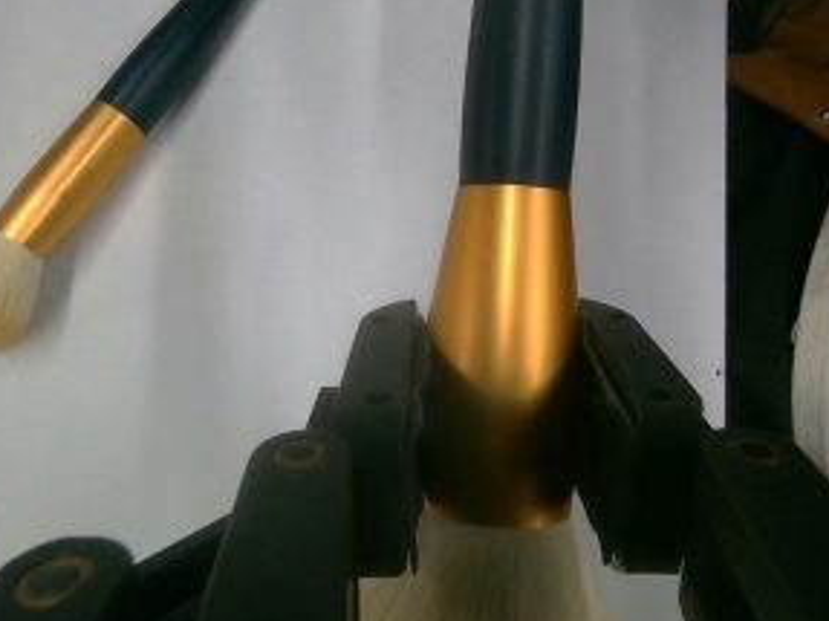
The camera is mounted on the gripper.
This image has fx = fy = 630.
(1) Suppose the image is cut down the middle and the two halves trade places. Would the gold ferrule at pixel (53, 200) then sit in the left-hand half?
Options: no | yes
Solution: no
(2) After turning this image 90 degrees to the right, is the gold ferrule in the top or bottom half?
Options: bottom | top
Solution: top
